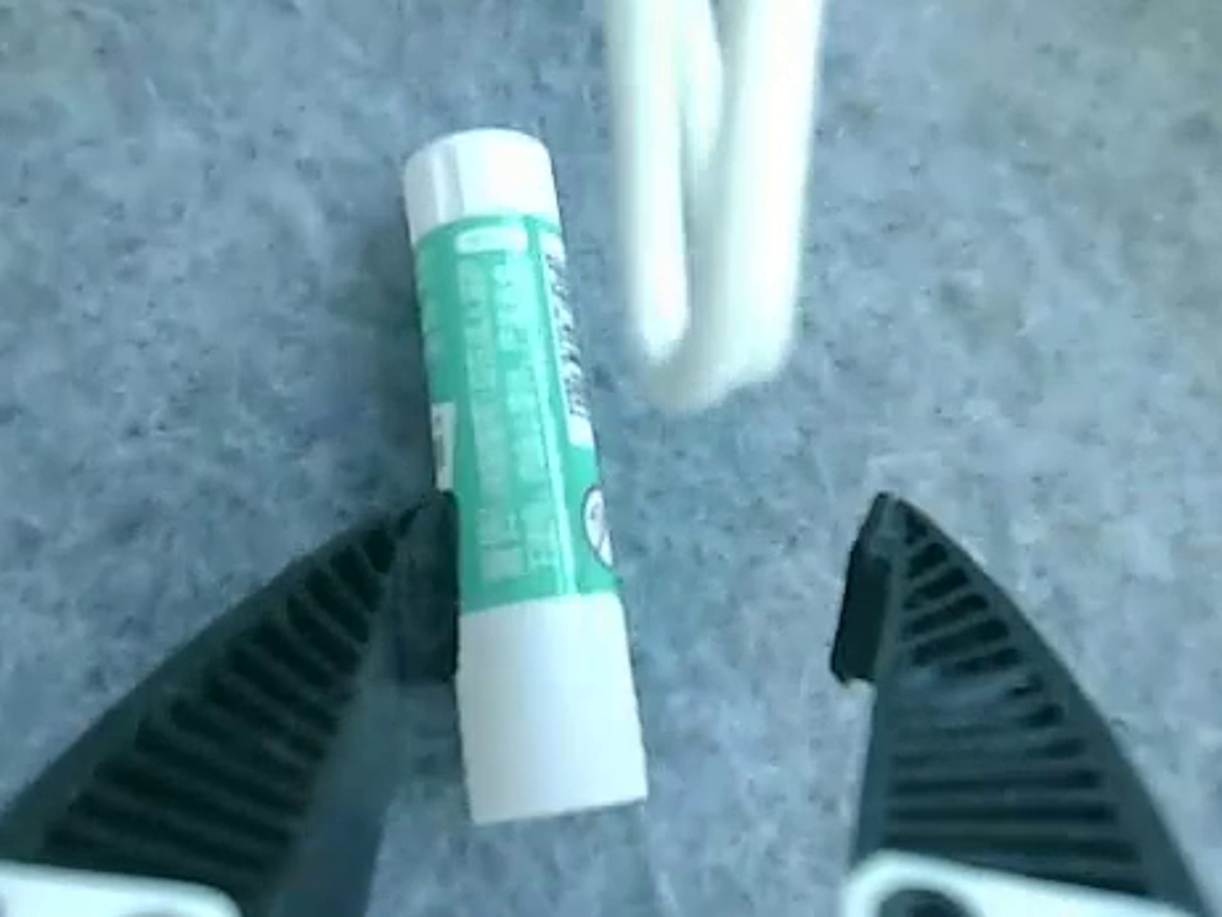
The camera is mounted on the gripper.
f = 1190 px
The green-and-white glue stick has a width of two centimetres.
In the real world, the longest dimension of the green-and-white glue stick is about eight centimetres.
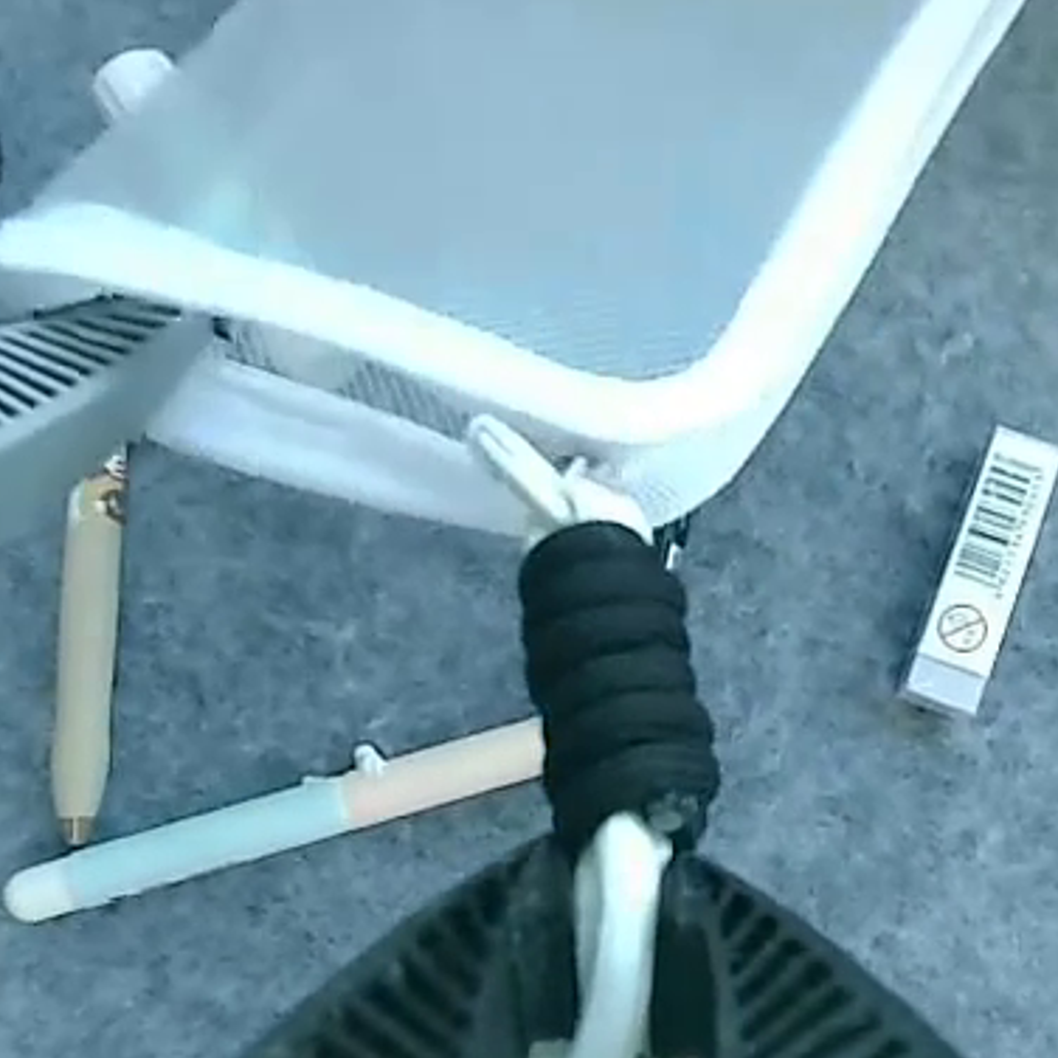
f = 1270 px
In the real world, the longest dimension of the small white barcoded box is about six centimetres.
